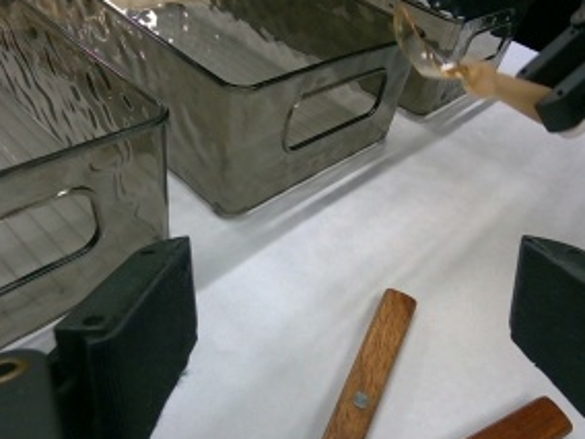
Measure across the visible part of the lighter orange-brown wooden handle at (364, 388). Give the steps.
Physical span ≈ 1.4 cm
Endpoints: (347, 381), (382, 395)
Span in pixels = √((382 − 347)² + (395 − 381)²) = 38 px
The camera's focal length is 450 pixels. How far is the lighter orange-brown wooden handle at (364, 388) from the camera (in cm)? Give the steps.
Depth = focal length × physical span / span in pixels = 450 × 1.4 / 38 = 16.6 cm
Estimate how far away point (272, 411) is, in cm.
16.9
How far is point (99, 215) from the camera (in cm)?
16.1
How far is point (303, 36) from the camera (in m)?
0.338
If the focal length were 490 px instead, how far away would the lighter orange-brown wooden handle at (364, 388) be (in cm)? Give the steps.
Depth = focal length × physical span / span in pixels = 490 × 1.4 / 38 = 18.1 cm
